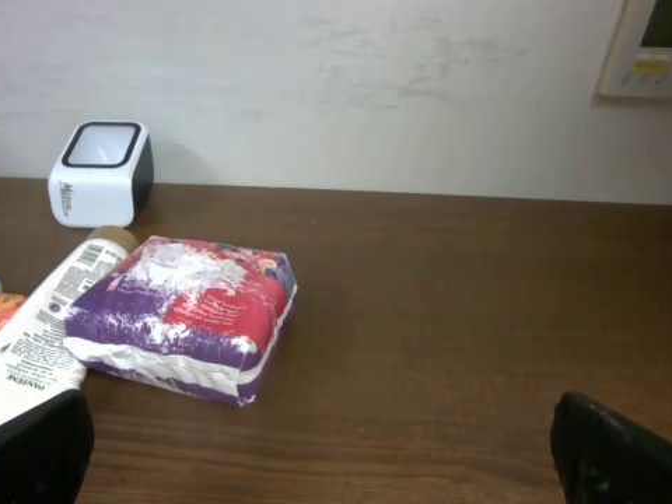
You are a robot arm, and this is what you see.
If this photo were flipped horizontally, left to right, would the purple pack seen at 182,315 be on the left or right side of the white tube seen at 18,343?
left
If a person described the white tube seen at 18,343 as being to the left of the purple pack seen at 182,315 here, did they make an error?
no
